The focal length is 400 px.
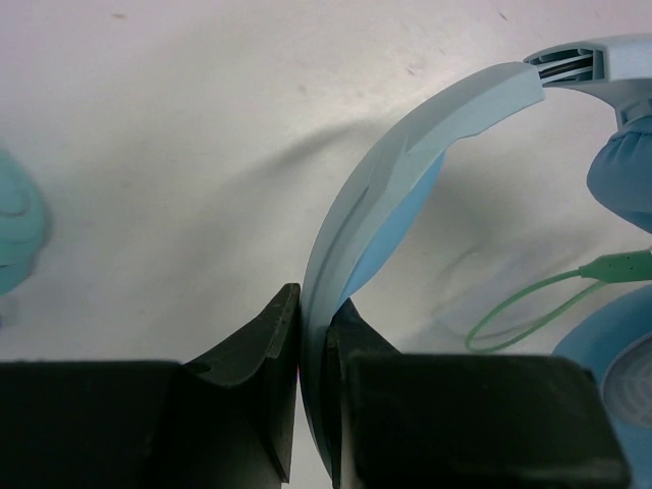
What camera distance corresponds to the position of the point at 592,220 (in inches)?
11.17

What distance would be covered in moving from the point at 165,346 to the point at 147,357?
0.01 m

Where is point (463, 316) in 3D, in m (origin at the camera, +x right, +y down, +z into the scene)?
(0.096, 0.047, 0.283)

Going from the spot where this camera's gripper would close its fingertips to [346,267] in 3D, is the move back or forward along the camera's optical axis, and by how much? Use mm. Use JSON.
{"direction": "back", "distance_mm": 43}

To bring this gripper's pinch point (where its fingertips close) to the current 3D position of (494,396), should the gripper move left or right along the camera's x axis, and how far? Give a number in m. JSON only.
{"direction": "right", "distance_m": 0.019}

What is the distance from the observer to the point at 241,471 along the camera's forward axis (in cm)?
6.3

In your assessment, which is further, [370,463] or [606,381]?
[606,381]

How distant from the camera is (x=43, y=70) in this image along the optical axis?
0.677ft

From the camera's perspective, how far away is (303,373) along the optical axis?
0.368 ft

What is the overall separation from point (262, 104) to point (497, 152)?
0.504 ft

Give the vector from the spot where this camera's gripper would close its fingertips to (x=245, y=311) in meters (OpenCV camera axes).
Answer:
(-0.048, 0.023, 0.105)

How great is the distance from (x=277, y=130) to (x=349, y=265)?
0.15m

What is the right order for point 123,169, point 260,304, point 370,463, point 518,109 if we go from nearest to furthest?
point 370,463
point 518,109
point 123,169
point 260,304

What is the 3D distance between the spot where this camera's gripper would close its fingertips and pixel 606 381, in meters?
0.12

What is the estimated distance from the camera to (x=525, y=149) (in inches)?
10.34

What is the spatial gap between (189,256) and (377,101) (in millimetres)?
147

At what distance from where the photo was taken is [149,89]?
0.22 metres

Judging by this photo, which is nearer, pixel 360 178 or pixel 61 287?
pixel 360 178

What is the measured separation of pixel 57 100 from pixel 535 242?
1.013 ft

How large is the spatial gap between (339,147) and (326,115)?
0.79 inches

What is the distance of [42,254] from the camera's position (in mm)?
226

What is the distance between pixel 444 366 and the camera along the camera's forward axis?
3.4 centimetres

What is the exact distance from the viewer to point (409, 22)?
9.15 inches

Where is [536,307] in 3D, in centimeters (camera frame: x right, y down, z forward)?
(15.3, 4.2, 29.2)

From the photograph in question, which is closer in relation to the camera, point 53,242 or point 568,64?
point 568,64

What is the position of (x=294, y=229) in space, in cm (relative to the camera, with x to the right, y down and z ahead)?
(-2.1, -1.3, 24.8)

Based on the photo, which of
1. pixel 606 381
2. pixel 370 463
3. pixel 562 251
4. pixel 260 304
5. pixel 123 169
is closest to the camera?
pixel 370 463
